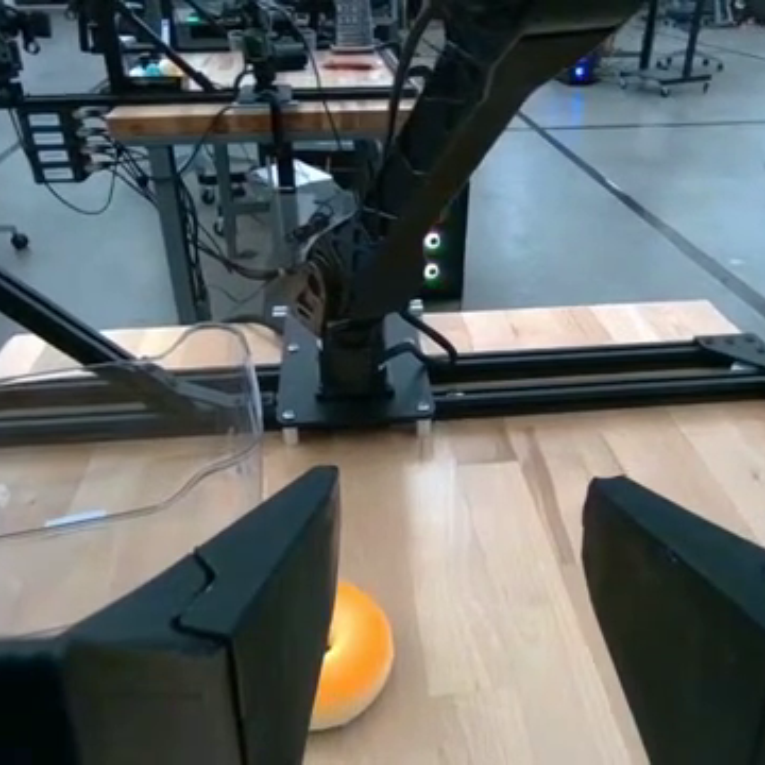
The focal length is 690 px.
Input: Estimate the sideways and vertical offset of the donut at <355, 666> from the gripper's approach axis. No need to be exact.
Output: left 0.04 metres, down 0.20 metres
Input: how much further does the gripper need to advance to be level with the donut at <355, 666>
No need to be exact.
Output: 0.18 metres
